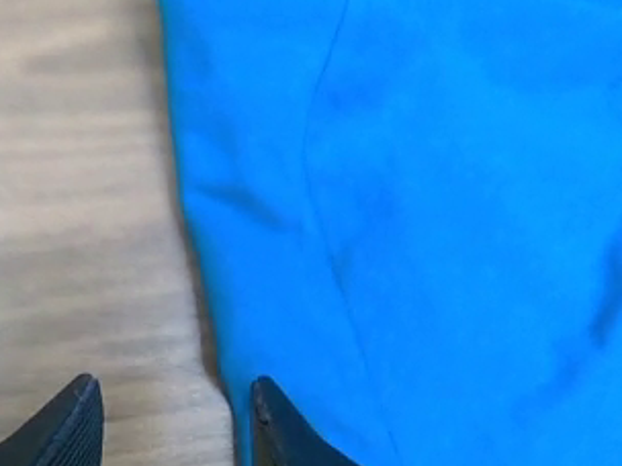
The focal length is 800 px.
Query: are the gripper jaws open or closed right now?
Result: They're open, with a clear gap between the two fingertips.
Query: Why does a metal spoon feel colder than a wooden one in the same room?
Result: Metal conducts heat away from your hand faster than wood does.
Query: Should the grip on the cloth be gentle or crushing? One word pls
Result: Gentle
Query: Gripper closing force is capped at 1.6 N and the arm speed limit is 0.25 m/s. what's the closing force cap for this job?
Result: 1.6 N
Query: Would you say the shirt @ <528, 203> lies more than 10 centimetres from where the camera is?
Result: yes
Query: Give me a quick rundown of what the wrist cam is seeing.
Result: A bright blue piece of fabric covers most of the right side, lying on a surface with a wood-grain look. Two dark gripper fingertips poke in at the bottom left, one of them over the fabric's edge.
